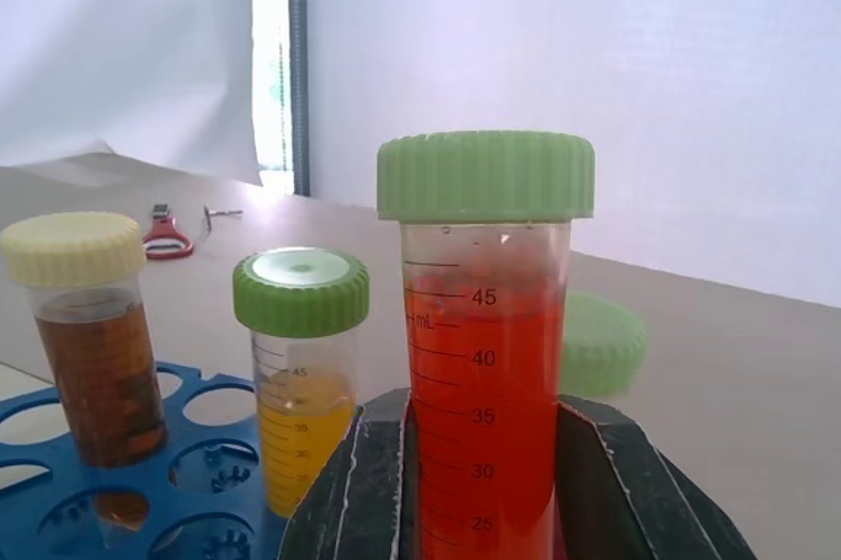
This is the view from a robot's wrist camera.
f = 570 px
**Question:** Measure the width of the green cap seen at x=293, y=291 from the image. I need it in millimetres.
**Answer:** 34 millimetres

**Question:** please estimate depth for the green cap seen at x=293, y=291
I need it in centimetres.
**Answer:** 14.0 centimetres

